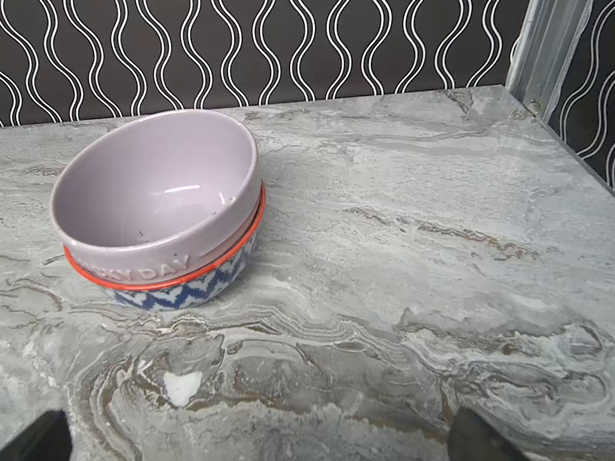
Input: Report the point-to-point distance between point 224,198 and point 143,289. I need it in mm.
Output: About 90mm.
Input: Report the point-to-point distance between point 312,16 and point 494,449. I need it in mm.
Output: About 422mm.
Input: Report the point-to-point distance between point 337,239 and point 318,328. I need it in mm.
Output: About 71mm.
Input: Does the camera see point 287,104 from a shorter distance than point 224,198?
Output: No.
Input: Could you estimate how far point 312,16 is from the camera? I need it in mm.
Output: About 416mm.
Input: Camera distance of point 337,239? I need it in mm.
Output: About 280mm.
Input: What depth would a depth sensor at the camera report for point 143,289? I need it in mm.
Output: About 176mm.
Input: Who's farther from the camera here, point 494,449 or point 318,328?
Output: Point 318,328.
